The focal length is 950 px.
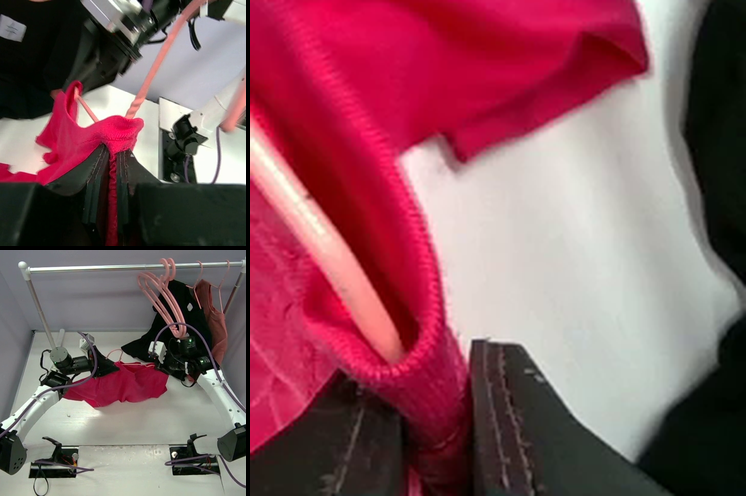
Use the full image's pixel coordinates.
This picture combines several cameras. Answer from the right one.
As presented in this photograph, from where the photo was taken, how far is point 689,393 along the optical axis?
0.410 metres

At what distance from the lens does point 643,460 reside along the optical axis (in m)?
0.399

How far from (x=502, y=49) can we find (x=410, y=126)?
0.153 feet

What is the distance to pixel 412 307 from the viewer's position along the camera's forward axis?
0.353 feet

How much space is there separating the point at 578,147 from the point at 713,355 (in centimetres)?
10.8

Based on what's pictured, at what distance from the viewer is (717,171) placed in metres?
0.407

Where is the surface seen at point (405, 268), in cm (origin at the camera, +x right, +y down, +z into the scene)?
(-1.0, 0.2, 10.7)

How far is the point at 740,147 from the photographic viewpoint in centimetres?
40.5

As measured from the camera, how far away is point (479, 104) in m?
0.370

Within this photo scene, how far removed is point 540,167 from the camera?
39.5 centimetres

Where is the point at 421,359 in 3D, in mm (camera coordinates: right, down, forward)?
(-8, 12, 103)

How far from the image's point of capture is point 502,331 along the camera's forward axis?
38.8 cm

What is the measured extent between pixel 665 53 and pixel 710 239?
8.3 centimetres

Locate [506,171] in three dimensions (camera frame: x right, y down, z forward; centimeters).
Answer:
(0.3, -3.1, 39.0)

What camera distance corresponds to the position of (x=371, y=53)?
0.361 metres

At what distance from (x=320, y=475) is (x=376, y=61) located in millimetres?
290
